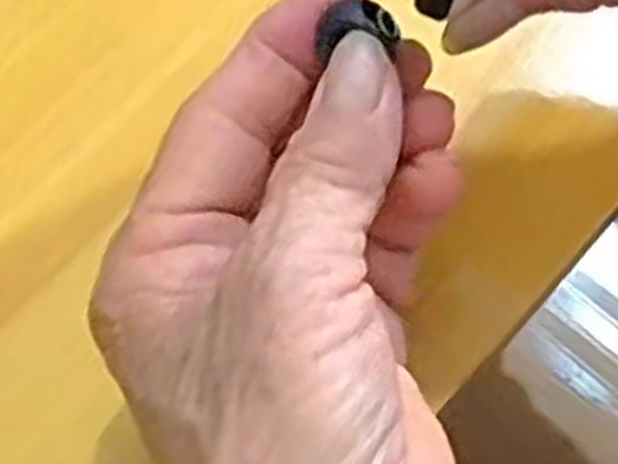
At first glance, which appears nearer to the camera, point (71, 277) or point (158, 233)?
point (158, 233)

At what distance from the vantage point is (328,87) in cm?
20.7

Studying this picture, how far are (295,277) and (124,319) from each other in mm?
42

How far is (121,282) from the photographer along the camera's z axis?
207mm

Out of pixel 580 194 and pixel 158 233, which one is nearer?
pixel 158 233

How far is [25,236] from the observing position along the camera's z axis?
0.29 metres

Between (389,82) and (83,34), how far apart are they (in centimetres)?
12.7

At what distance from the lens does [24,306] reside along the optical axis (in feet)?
0.92

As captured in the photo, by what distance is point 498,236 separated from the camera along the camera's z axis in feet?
0.88

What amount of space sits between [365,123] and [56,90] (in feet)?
0.42

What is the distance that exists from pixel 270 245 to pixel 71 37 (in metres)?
0.15

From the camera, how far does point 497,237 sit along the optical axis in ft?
0.88

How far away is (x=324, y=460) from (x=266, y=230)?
4.4 cm

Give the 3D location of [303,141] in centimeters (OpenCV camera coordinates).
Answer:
(-0.1, -1.7, 20.0)

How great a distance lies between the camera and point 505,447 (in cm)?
72.7

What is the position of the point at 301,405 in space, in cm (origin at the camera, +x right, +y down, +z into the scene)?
(-0.1, 3.0, 17.3)

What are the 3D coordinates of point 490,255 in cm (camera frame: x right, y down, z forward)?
(4.9, 0.6, 26.7)

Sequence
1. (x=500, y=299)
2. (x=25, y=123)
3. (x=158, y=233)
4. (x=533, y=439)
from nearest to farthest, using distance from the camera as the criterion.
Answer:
(x=158, y=233) → (x=500, y=299) → (x=25, y=123) → (x=533, y=439)

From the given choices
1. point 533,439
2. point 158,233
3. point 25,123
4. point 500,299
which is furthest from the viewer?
point 533,439

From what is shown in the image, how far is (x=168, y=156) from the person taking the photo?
0.22 metres

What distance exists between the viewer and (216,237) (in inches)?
8.28

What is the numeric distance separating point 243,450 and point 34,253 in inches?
5.21

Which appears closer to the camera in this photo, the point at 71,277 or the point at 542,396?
the point at 71,277
